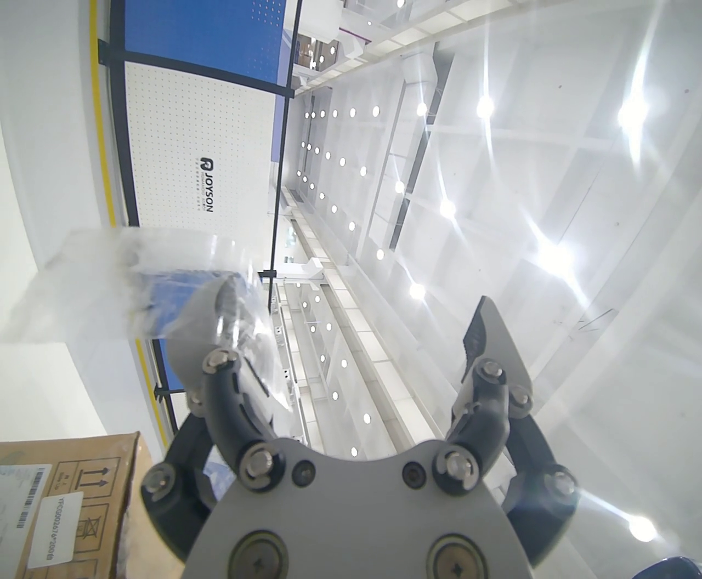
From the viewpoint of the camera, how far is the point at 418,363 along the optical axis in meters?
6.83

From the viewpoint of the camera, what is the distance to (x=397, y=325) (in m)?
7.54

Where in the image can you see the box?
(72, 493)

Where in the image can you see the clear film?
[138,284]

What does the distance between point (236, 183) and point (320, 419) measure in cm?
751.8

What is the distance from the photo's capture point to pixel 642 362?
3414 millimetres

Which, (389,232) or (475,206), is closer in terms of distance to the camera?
(475,206)

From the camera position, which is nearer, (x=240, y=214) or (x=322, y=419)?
(x=240, y=214)

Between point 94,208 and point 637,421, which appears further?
point 637,421

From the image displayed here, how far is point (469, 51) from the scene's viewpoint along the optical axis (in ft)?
18.24

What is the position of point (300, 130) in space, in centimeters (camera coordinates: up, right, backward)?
(704.4, -255.5, -1135.2)

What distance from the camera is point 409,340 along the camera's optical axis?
711.4 cm

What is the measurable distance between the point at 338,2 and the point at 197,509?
9.25 m

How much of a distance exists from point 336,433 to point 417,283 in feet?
16.35

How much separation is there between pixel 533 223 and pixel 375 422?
5.93 metres

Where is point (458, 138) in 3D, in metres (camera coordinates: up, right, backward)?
(3.519, 2.326, -6.003)

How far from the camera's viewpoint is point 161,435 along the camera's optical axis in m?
2.80

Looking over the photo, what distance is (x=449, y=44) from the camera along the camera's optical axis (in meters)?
6.09

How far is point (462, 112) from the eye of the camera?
5.86 meters
